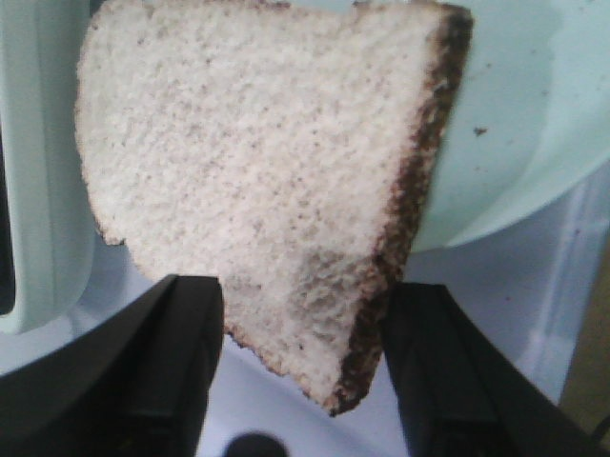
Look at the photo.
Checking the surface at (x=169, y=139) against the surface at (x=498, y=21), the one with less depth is the surface at (x=498, y=21).
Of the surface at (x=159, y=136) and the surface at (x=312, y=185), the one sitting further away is the surface at (x=159, y=136).
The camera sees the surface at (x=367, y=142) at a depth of 11.4 centimeters.
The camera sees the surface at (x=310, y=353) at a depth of 13.1 centimeters.
